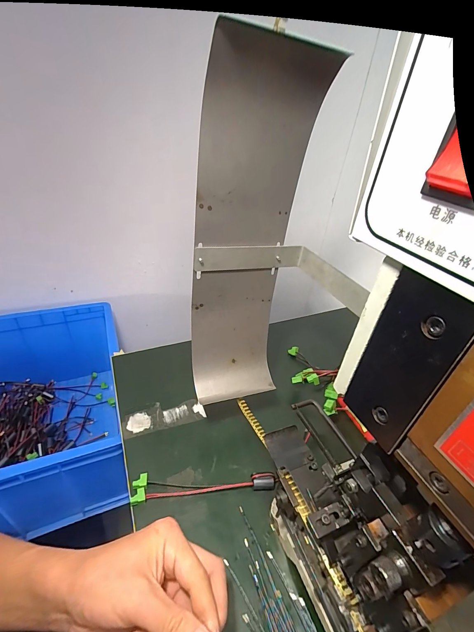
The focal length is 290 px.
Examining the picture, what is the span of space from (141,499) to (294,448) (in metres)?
0.202

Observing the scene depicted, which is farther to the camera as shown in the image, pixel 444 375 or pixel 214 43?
pixel 214 43

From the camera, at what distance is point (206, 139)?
0.294 m

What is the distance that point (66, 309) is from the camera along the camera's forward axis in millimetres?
710

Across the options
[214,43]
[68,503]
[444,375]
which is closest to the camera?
[444,375]

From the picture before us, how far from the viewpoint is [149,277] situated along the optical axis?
0.784m

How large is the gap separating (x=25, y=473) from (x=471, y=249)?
57.6 cm

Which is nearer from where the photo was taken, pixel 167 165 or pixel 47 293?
pixel 167 165

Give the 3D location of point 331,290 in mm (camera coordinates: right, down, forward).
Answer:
(115, -31, 358)

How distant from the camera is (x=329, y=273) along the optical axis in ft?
1.144

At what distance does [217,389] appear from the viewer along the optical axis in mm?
423

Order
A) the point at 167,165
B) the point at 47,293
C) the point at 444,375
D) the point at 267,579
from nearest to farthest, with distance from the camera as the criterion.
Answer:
1. the point at 444,375
2. the point at 267,579
3. the point at 167,165
4. the point at 47,293

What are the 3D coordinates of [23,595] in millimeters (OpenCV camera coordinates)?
(-179, 235, 246)

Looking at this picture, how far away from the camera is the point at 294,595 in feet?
1.012

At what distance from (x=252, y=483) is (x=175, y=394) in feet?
0.760

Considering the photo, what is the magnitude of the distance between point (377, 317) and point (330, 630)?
1.012ft

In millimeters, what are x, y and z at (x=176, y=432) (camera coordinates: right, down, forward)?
(-93, 179, 450)

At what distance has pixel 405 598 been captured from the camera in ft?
0.610

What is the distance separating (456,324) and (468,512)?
96 mm

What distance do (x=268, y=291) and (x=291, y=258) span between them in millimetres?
56

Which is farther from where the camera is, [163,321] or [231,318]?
[163,321]

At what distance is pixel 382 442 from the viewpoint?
0.185 meters

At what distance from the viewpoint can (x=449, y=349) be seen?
138mm
